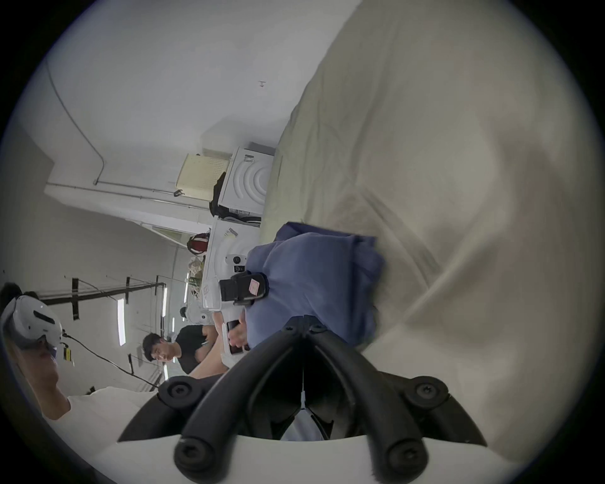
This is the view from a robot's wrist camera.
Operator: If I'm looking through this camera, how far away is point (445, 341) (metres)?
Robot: 0.079 m.
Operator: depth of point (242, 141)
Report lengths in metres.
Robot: 1.399 m.
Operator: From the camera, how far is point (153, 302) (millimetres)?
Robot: 2592 mm.
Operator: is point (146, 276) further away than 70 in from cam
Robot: Yes.
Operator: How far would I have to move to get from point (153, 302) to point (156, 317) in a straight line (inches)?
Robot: 12.2 in.
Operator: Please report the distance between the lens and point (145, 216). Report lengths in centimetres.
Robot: 180.6 cm.
